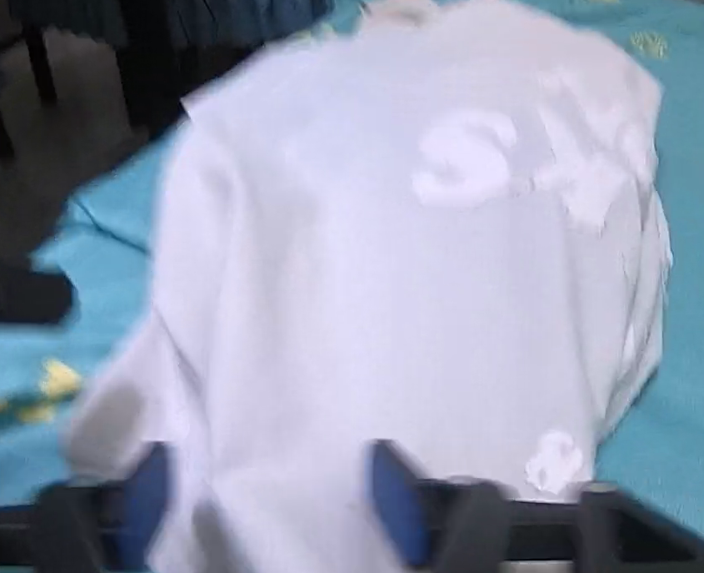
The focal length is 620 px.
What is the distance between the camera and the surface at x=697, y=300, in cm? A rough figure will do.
around 29 centimetres
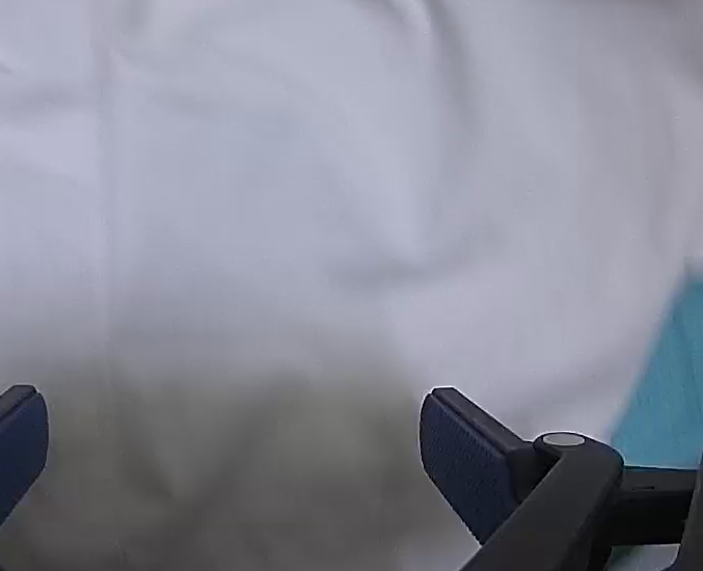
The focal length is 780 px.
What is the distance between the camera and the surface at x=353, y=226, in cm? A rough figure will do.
around 22 centimetres
